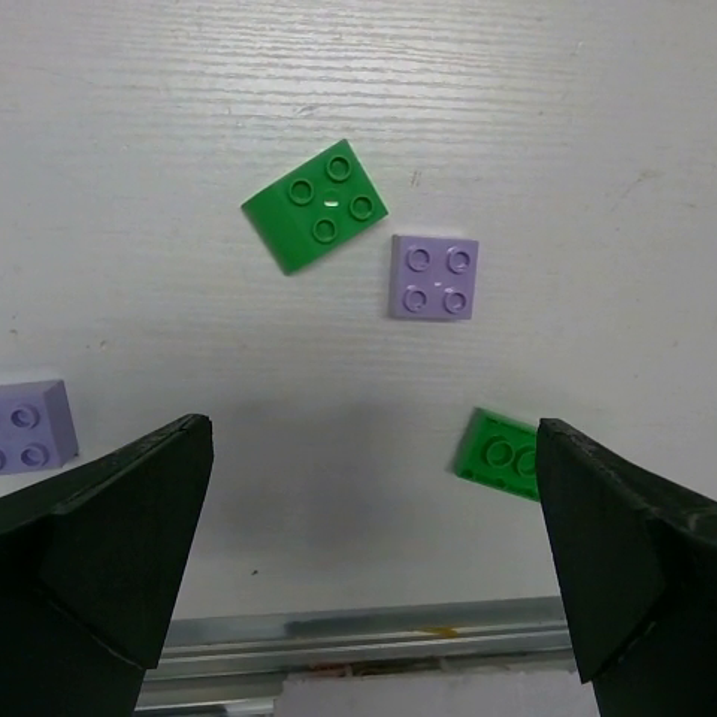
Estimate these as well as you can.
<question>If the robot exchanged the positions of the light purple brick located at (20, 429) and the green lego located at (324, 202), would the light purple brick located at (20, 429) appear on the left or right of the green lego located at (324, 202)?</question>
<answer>Right</answer>
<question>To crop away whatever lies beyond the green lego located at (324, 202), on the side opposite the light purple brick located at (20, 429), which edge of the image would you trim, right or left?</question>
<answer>Right</answer>
